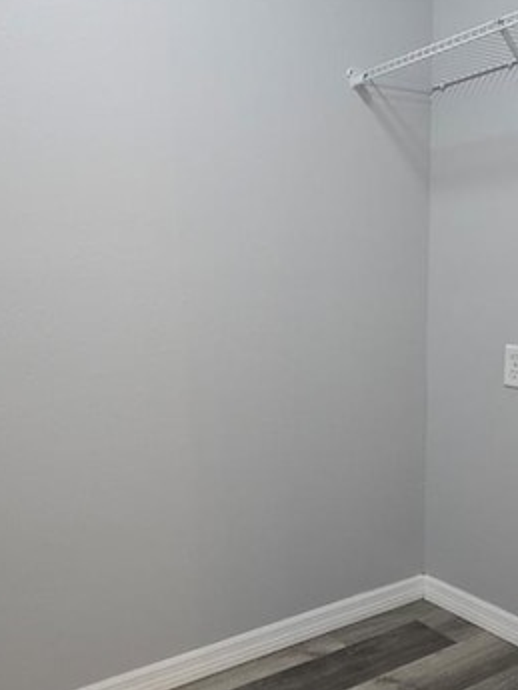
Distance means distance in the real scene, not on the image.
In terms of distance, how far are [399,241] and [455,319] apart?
306 mm

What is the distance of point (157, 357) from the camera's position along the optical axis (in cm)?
185

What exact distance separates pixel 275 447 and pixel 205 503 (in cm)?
27

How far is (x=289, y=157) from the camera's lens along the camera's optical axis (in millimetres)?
2026

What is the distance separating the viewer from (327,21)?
207 cm

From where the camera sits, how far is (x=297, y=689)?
74.2 inches

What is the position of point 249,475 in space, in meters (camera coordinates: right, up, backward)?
(-0.03, -0.39, -2.02)

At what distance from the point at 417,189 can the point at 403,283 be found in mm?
299

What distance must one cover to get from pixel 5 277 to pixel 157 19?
74cm

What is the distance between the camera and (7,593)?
1678 mm

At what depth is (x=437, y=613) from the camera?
2.29 meters

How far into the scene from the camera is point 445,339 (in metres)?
2.29

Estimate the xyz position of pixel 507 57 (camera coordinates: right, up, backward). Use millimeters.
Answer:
(708, 800, -2095)

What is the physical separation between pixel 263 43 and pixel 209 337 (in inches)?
31.2

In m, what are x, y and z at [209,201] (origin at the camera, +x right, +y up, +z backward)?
(-0.13, 0.36, -1.90)

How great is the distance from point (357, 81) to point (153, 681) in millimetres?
1819

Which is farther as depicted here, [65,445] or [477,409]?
[477,409]

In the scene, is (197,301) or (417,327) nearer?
(197,301)

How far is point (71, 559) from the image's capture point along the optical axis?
176cm

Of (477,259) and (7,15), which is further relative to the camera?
(477,259)

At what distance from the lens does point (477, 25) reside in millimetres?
2147
